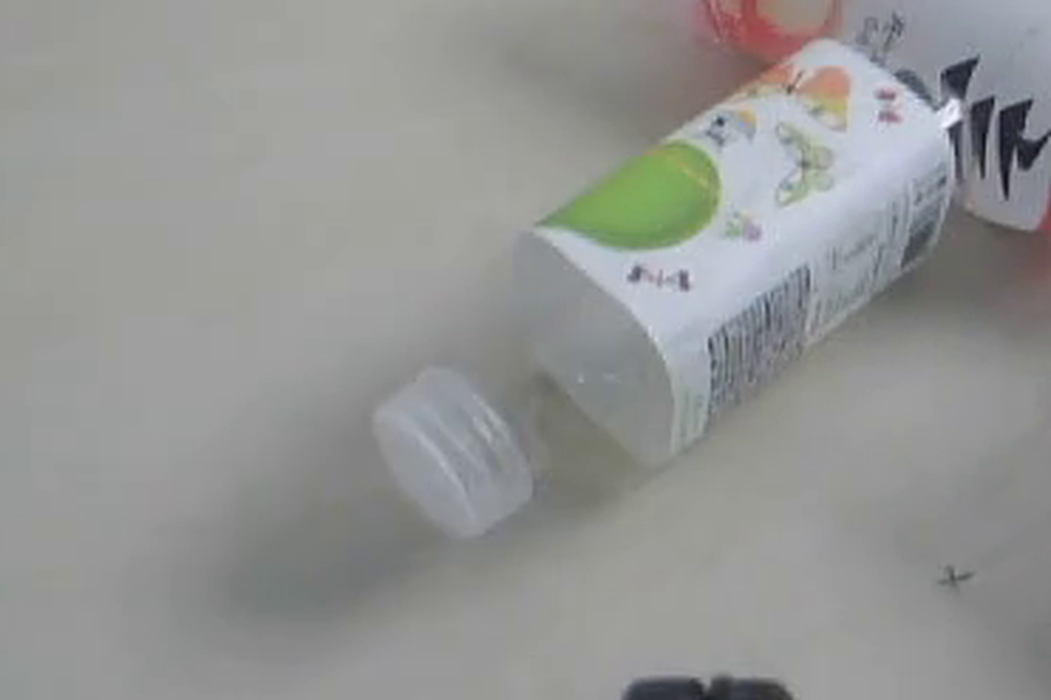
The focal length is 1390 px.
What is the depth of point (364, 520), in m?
0.368
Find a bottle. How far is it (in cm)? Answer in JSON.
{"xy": [669, 290], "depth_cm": 33.9}
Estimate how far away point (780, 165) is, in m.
0.364
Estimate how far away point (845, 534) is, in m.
0.374
